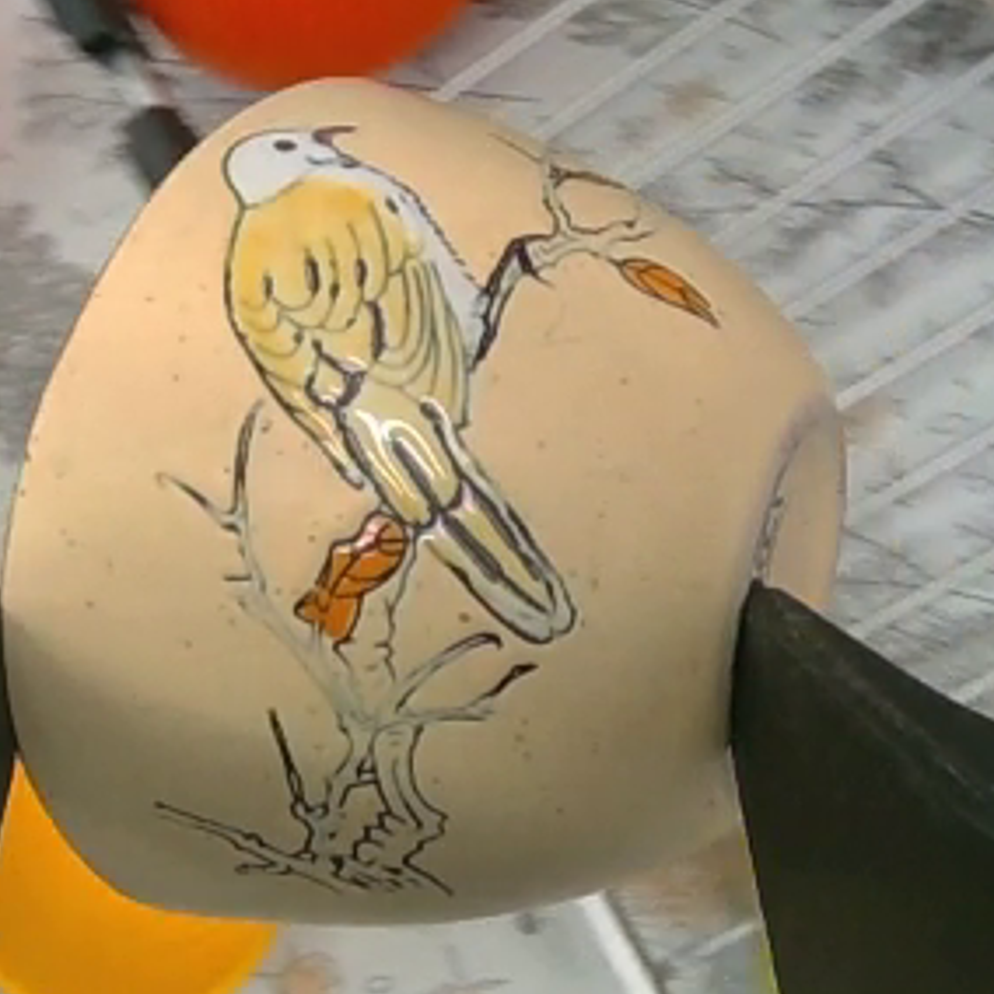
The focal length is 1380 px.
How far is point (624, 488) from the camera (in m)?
0.136
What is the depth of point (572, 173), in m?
0.160
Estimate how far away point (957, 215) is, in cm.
35.1
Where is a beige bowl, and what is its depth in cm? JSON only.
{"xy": [425, 442], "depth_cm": 13.4}
